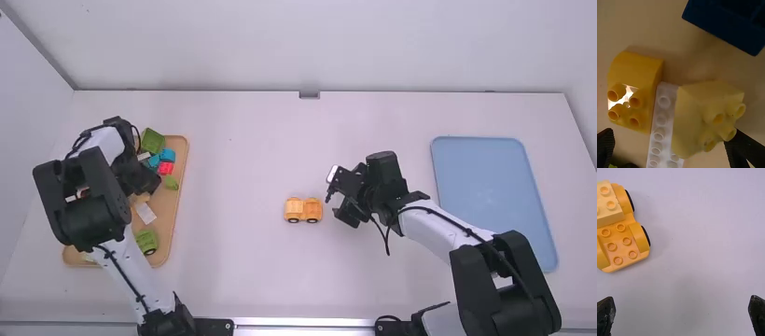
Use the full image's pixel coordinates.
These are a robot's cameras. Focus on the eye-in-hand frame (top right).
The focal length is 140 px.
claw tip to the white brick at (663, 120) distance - 0.011 m
